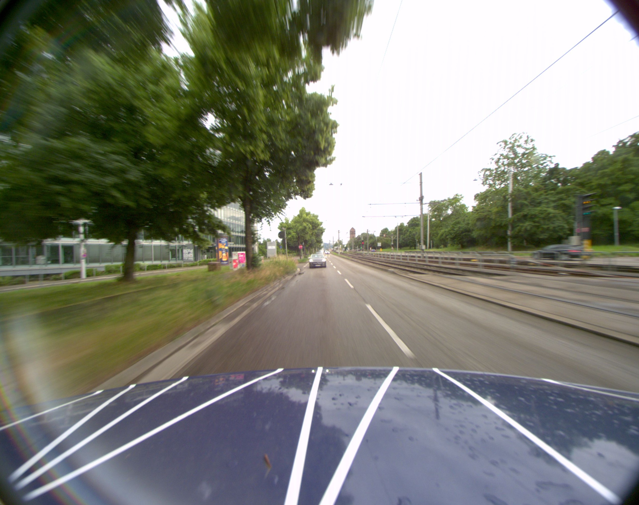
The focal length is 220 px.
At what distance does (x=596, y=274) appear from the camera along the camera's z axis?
10.4 meters

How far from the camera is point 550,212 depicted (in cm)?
2528

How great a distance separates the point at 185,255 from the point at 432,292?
4342 cm

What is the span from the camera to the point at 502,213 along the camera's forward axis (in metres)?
30.6

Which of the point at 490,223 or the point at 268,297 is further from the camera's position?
the point at 490,223

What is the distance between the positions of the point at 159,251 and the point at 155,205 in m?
38.5

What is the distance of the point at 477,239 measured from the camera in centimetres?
3991

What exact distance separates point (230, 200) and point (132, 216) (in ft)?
14.3

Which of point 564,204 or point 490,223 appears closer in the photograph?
point 564,204

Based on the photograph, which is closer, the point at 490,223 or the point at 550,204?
the point at 550,204

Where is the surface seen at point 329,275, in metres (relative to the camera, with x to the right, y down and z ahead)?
(0.64, 1.46, 15.84)

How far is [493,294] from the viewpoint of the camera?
7.37 m

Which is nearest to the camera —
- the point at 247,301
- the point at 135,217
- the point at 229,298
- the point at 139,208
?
the point at 229,298

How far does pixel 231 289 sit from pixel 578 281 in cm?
1289

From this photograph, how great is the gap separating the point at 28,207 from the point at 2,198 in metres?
0.75

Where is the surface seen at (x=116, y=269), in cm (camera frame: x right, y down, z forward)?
(-2765, 199, 3044)

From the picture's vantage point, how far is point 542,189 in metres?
27.8

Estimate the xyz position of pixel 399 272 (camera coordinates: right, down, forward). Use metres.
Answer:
(5.65, 1.26, 16.23)

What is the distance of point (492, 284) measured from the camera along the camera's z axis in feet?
29.8

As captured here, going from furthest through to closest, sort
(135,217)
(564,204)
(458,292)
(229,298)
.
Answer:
(564,204)
(135,217)
(458,292)
(229,298)

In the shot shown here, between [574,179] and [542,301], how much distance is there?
38.2 m

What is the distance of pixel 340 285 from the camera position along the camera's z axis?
11036 millimetres

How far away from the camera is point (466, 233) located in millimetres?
40266
